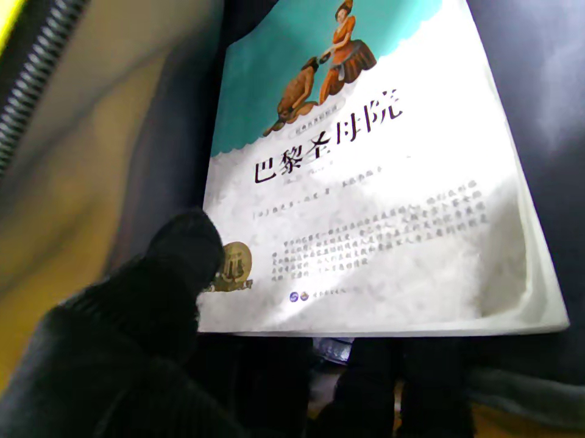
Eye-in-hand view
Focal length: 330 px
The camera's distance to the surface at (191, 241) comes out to 8.0 cm.
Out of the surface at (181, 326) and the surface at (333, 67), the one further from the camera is the surface at (333, 67).
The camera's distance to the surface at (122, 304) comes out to 6.0 cm.
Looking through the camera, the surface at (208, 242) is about 8.3 cm away.
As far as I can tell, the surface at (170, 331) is 6.3 cm from the camera.
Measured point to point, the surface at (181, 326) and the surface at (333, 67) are 12.6 cm apart.
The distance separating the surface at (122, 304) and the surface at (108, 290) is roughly 0.5 cm.
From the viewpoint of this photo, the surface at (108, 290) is 6.2 cm away.
